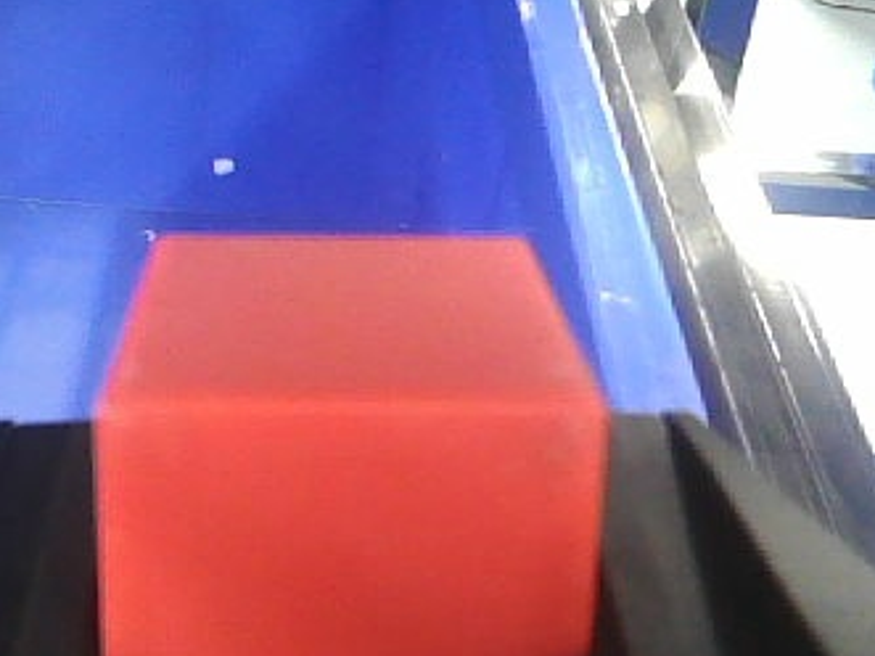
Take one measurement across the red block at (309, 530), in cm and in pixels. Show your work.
True size ≈ 3.3 cm
Edges: (99, 530), (601, 530)
Apparent size = 601 − 99 = 502 px
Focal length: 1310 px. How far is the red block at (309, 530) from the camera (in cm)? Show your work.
Depth = focal length × true size / apparent size = 1310 × 3.3 / 502 = 8.6 cm
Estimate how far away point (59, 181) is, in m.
0.531
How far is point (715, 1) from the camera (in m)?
0.856
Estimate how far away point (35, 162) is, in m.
0.527
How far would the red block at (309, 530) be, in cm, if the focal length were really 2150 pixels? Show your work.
Depth = focal length × true size / apparent size = 2150 × 3.3 / 502 = 14.1 cm
